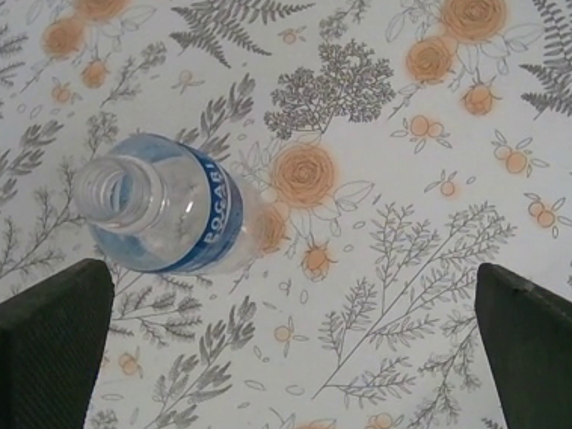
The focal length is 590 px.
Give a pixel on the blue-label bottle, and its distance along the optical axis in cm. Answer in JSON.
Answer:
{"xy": [172, 215], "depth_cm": 24.9}

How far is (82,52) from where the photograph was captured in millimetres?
407

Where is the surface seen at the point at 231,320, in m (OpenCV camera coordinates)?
(-0.034, 0.066, 0.368)

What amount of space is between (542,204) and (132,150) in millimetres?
237

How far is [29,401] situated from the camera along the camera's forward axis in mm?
105

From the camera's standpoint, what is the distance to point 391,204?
14.19 inches

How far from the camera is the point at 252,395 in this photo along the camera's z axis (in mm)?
360

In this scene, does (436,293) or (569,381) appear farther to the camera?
(436,293)

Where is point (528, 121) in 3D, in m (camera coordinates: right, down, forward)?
(0.146, -0.056, 0.353)

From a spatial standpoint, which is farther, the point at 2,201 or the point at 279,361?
the point at 2,201

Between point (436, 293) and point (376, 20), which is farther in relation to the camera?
point (376, 20)

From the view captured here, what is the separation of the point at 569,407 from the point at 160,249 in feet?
0.60

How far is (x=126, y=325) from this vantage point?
378 mm

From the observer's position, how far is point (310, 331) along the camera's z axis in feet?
1.18

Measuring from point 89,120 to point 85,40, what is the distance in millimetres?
58

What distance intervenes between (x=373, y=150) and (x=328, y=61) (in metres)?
0.07

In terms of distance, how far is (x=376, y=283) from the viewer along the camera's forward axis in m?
0.36

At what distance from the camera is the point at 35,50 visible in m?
0.41
